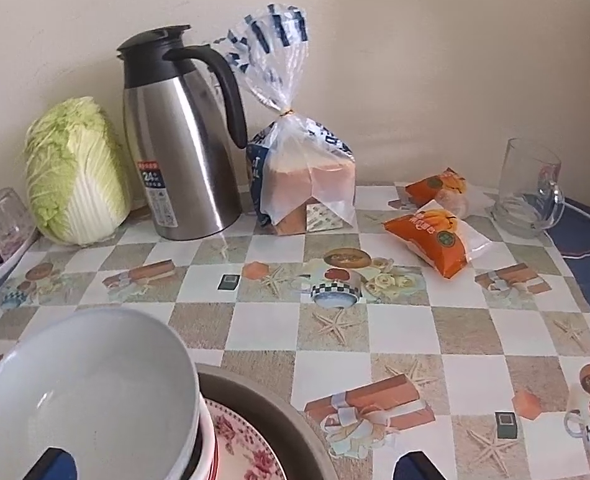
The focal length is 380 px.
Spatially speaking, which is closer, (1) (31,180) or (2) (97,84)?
(1) (31,180)

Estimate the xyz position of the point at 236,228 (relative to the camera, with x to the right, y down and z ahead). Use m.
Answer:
(-0.076, -0.016, 0.502)

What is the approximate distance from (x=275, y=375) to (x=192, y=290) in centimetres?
14.8

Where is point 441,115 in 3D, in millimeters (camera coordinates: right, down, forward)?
(220, -195, 522)

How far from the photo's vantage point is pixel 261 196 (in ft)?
1.434

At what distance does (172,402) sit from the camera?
0.136 metres

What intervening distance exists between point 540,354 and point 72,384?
0.383 meters

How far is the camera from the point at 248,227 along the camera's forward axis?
0.498 m

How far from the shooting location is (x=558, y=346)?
0.311 metres

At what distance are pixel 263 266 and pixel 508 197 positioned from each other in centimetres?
35.7

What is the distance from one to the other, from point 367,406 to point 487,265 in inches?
9.48

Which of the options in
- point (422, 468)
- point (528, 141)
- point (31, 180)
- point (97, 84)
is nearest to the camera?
point (422, 468)

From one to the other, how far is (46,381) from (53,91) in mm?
552

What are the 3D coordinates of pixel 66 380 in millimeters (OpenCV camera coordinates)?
(-113, 65, 154)

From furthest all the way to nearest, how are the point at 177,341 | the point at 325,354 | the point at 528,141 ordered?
the point at 528,141
the point at 325,354
the point at 177,341

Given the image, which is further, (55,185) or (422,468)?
(55,185)

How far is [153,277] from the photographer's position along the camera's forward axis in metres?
0.426

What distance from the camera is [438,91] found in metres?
0.501

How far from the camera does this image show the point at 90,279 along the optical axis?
0.436 m

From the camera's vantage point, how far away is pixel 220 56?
38.1cm

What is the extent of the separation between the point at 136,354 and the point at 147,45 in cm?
36.4

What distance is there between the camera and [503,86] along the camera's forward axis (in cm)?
48.1

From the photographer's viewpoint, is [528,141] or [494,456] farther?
[528,141]
